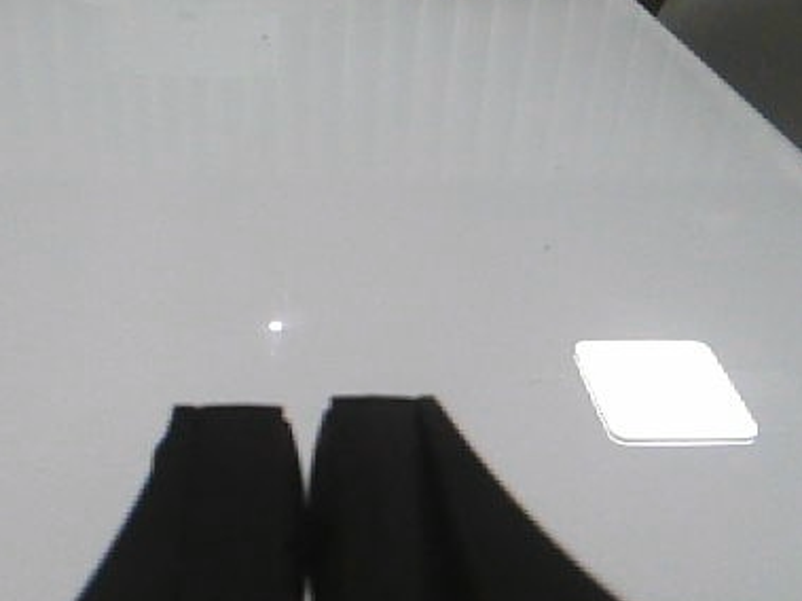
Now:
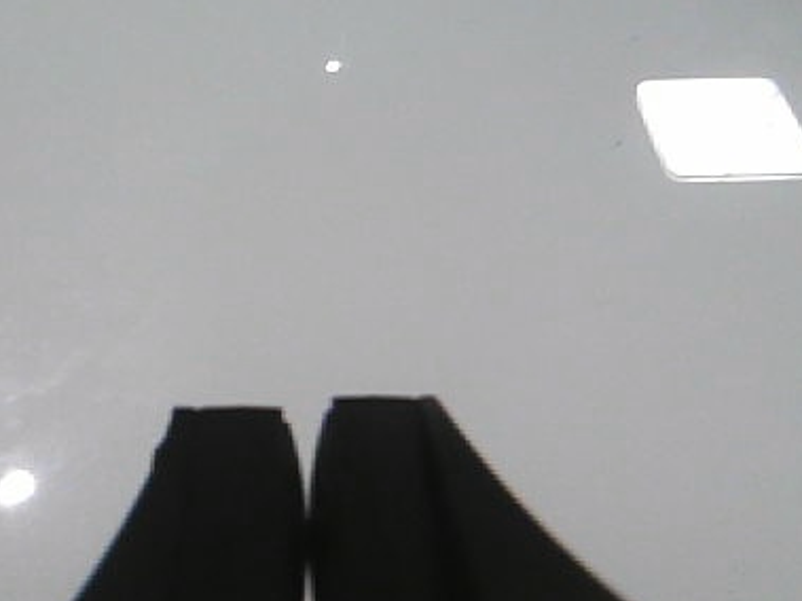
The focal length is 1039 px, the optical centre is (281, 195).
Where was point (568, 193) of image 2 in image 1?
[504, 290]
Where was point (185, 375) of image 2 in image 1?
[99, 443]
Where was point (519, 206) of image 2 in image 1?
[456, 299]
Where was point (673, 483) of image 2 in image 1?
[626, 548]
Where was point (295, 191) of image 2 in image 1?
[227, 283]
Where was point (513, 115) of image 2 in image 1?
[448, 226]
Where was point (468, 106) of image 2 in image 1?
[404, 218]
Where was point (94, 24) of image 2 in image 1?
[33, 145]
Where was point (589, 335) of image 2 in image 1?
[530, 411]
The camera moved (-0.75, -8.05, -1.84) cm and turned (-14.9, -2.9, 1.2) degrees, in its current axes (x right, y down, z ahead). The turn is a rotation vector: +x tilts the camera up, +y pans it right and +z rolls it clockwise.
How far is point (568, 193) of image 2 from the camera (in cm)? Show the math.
In image 1: (504, 290)
Lens distortion: small
Without the rotation = (504, 290) rotated by (14.9, 2.9, -1.2) degrees = (562, 12)
Parallax in y = 12 - 193 = -181 px
Pixels from centre = 12 - 195 = -183 px
Depth = (focal length × move down - pixels from centre × move ahead) / parallax = (1039 × (-8.05) - (-183) × (-1.84)) / (-181) = (-8363.95 - 336.72) / (-181) = -8700.67 / (-181) = 48.1 cm
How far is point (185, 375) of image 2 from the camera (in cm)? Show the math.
In image 1: (99, 443)
Lens distortion: small
Without the rotation = (99, 443) rotated by (14.9, 2.9, -1.2) degrees = (160, 170)
Parallax in y = 170 - 375 = -205 px
Pixels from centre = 170 - 195 = -25 px
Depth = (focal length × move down - pixels from centre × move ahead) / parallax = (1039 × (-8.05) - (-25) × (-1.84)) / (-205) = (-8363.95 - 46) / (-205) = -8409.95 / (-205) = 41.0 cm
